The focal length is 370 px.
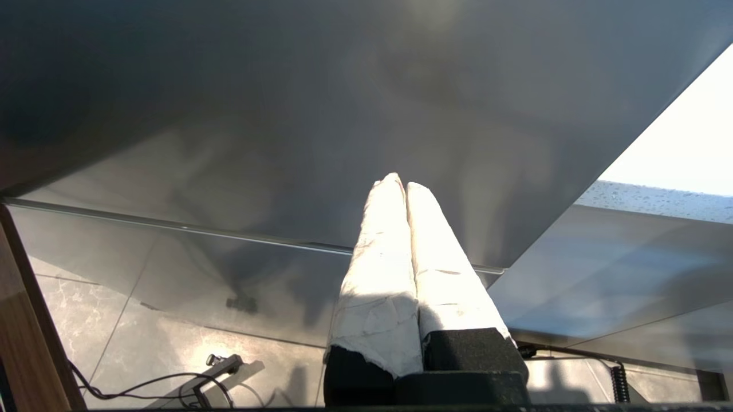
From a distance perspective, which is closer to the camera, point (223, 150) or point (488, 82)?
point (488, 82)

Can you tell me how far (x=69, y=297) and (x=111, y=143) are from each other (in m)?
1.025

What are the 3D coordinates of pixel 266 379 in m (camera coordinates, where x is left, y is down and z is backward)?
(0.300, 0.500, -1.104)

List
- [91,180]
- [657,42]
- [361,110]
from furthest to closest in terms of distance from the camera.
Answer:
[91,180], [361,110], [657,42]

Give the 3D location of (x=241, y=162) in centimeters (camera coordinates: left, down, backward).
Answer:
(12.1, -4.8, -36.0)

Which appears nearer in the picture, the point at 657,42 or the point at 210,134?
the point at 657,42

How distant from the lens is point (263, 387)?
107.9 cm

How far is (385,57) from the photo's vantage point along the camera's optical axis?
0.779 ft

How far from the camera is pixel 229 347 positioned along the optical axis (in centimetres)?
114.0

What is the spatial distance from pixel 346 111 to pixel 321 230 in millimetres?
200

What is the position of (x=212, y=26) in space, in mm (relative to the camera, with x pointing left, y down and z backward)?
(100, -120, -238)

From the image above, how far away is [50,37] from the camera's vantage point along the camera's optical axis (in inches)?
10.24

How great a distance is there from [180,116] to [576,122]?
1.024ft

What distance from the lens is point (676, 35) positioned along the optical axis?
7.77 inches

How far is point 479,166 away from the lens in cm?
31.1

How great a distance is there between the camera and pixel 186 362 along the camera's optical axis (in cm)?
111.6

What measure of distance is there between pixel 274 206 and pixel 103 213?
26.0cm

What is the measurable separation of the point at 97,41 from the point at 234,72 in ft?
0.329

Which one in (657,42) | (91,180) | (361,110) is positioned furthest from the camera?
(91,180)

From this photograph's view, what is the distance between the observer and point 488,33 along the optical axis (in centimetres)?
21.3

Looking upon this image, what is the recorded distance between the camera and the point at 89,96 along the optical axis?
309 mm

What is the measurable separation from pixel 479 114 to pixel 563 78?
5.6 centimetres

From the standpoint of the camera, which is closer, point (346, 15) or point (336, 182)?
point (346, 15)
